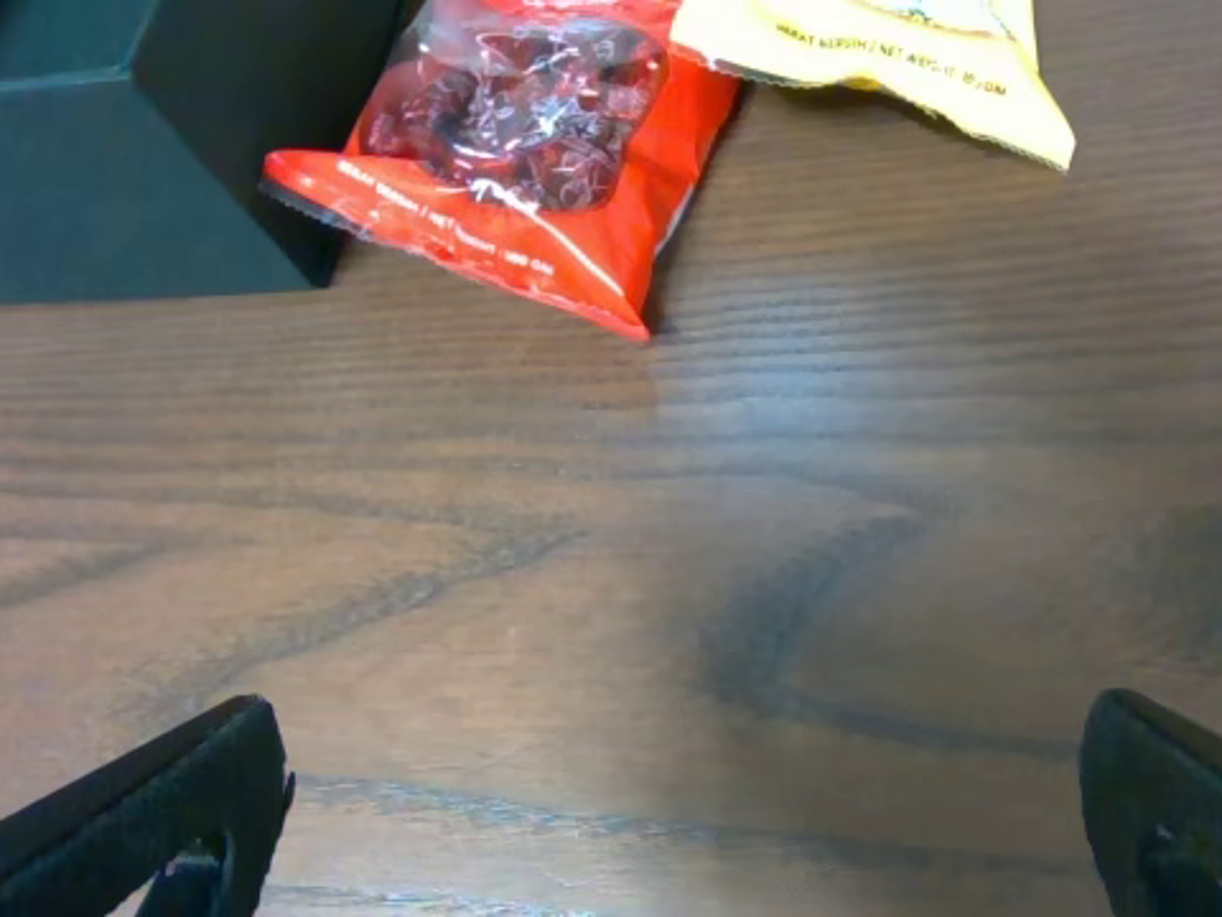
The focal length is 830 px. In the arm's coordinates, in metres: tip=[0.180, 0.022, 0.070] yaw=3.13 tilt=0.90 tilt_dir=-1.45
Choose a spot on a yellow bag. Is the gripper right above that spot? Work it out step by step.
Yellow bag: pixel (945, 52)
Going straight down, the gripper lands at: (737, 805)
Error right in the image ≈ 0.061 m
Error up in the image ≈ 0.176 m
Image right, in the arm's axes = (cos(yaw), sin(yaw)) = (cos(3.13), sin(3.13)) = (-1.000, 0.012)
Image up, in the arm's axes = (-sin(yaw), cos(yaw)) = (-0.012, -1.000)
Move = error right × image right + error up × image up = 0.061 × (-1.000, 0.012) + 0.176 × (-0.012, -1.000) = (-0.063, -0.175) m
New position = tip + move = (0.180, 0.022) + (-0.063, -0.175) = (0.117, -0.153) m
Distance to move = √((-0.063)² + (-0.175)²) = 0.186 m
Lined up (within 0.02 m)? 0.186 ≥ 0.02, so no
